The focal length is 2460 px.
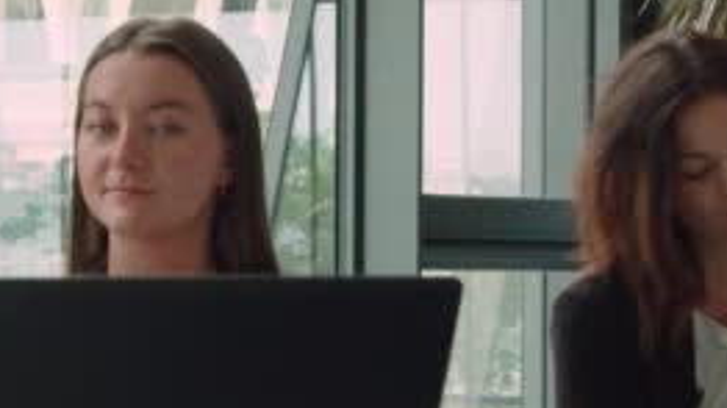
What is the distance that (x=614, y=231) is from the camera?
10.7 feet

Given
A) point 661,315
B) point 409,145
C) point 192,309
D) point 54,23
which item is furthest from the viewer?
point 409,145

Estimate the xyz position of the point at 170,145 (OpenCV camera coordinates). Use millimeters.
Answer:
(-224, -68, 2848)

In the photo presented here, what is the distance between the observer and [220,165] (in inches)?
114

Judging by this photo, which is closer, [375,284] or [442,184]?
[375,284]

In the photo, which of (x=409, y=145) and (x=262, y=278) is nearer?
(x=262, y=278)

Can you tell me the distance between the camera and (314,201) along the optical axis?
185 inches

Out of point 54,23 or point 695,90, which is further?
point 54,23

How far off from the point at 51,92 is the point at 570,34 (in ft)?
6.42

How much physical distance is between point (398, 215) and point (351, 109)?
227 millimetres

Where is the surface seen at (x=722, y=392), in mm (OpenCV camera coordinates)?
(462, 243, 3181)

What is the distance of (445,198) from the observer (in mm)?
5055

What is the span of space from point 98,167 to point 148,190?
0.07 meters

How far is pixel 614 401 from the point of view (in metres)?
3.08

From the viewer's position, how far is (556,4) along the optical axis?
5650 mm

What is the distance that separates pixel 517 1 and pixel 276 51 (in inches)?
42.2

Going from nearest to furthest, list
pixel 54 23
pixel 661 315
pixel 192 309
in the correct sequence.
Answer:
pixel 192 309
pixel 661 315
pixel 54 23

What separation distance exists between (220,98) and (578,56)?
111 inches

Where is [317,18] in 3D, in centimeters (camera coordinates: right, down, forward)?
(-9, -35, 468)

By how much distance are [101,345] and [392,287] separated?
9.7 inches

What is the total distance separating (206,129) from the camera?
9.43 feet

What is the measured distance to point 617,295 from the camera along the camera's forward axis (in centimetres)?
318

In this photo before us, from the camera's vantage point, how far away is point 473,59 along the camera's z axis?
521 centimetres
